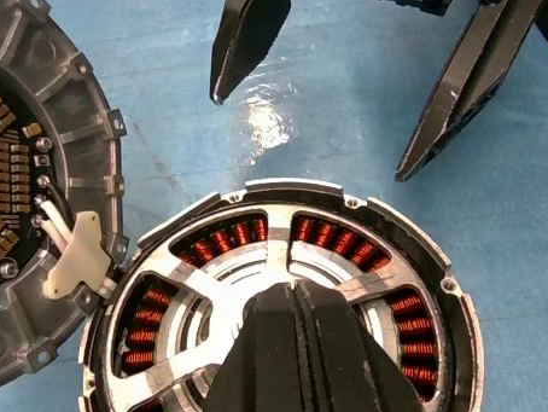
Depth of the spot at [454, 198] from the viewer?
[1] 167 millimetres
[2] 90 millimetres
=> [1]
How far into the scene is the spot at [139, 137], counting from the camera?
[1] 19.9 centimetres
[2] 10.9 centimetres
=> [1]
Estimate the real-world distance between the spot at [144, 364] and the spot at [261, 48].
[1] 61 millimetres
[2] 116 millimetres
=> [2]
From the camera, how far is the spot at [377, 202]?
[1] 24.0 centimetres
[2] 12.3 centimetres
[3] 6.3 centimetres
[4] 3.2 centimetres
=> [2]
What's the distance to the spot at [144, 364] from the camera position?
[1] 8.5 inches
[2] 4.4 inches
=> [2]
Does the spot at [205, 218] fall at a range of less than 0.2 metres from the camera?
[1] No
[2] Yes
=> [2]
